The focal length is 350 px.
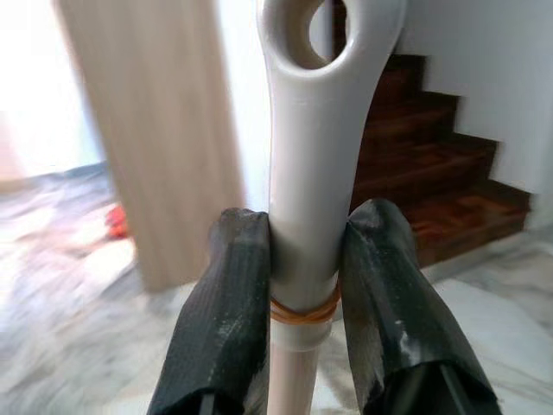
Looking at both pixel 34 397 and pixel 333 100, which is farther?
pixel 34 397

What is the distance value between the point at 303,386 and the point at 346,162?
87mm

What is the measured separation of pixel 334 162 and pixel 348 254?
0.87 inches

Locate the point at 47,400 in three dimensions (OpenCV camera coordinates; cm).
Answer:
(-62.7, 53.3, 96.4)

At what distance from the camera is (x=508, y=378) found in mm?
916

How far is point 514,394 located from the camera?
0.884 m

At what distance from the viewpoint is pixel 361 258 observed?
7.4 cm

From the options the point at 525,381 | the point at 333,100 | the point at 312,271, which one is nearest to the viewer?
the point at 333,100

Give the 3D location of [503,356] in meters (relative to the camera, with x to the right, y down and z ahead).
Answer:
(0.620, 0.414, 0.961)

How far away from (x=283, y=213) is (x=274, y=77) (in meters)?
0.031

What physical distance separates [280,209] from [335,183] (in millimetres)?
15

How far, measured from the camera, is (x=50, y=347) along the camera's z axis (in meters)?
1.139

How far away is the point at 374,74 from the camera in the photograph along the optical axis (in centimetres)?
6.9

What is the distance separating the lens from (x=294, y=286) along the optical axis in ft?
0.305

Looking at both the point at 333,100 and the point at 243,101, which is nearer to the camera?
the point at 333,100

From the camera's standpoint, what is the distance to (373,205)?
0.093m

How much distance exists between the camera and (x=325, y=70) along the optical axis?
65mm

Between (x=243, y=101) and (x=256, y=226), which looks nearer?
(x=256, y=226)

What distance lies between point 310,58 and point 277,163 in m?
0.023

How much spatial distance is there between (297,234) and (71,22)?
3.716 feet

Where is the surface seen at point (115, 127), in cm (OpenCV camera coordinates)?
(-48.7, -23.5, 105.8)

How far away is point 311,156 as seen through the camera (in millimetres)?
74

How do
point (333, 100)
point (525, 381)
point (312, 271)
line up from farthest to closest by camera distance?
point (525, 381)
point (312, 271)
point (333, 100)
